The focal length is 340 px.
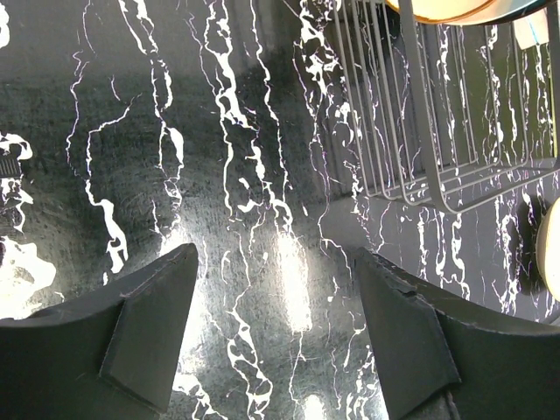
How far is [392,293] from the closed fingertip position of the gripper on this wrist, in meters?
0.058

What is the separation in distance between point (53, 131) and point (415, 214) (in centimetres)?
37.5

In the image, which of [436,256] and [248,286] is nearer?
[248,286]

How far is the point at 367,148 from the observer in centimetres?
37.4

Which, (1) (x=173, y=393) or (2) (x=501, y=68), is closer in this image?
(1) (x=173, y=393)

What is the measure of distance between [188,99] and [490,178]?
46.3 cm

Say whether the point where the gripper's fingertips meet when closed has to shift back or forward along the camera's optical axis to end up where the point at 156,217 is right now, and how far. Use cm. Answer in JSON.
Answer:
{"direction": "forward", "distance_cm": 10.8}

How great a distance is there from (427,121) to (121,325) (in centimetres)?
23.8

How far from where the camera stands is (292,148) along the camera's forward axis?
32.1cm

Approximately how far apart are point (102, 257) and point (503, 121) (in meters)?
0.585

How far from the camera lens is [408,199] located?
407 mm

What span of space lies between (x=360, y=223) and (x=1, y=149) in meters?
0.309

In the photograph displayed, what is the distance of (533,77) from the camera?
0.582 meters

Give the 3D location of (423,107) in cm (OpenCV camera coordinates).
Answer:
(10.2, -7.6, 24.4)

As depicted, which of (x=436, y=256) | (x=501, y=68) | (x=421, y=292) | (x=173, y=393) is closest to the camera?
(x=421, y=292)

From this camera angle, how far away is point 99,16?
23.4 centimetres

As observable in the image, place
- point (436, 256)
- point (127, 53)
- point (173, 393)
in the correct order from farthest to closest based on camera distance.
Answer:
point (436, 256) → point (173, 393) → point (127, 53)

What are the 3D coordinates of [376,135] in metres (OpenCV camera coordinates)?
(0.107, -0.087, 0.381)

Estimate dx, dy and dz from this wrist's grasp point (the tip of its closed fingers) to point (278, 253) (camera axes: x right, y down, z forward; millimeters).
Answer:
(0, 18, 166)

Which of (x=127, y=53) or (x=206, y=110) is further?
(x=206, y=110)

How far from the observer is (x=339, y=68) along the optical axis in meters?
0.350

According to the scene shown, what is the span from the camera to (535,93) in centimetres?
58.7

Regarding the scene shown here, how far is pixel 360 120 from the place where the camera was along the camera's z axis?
14.46 inches

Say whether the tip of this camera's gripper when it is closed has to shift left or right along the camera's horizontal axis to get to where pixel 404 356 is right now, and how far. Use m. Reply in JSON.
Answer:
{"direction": "right", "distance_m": 0.036}

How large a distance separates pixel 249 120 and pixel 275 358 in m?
0.217

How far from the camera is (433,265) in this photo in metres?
0.440

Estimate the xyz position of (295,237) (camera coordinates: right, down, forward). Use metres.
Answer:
(0.013, 0.023, 0.324)
